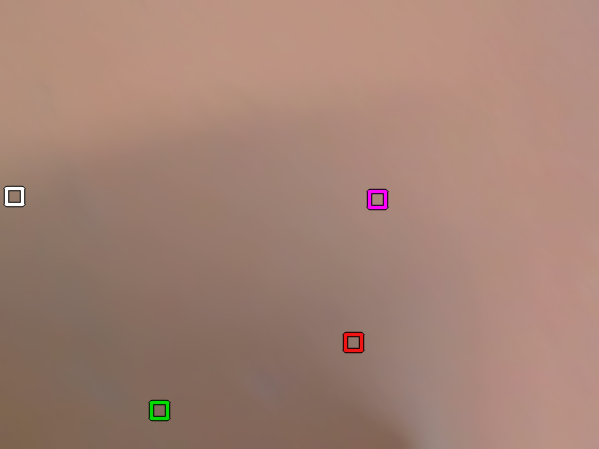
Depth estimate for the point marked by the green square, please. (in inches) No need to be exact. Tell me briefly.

It's about 3 inches away.

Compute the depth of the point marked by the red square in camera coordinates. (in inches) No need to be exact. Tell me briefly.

It's 4 inches away.

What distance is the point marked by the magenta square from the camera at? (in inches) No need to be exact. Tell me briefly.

Estimated at 4 inches.

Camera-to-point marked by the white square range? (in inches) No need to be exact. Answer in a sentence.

The camera is 3 inches from the point marked by the white square.

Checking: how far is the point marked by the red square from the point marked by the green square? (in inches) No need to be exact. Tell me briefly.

About 1 inch apart.

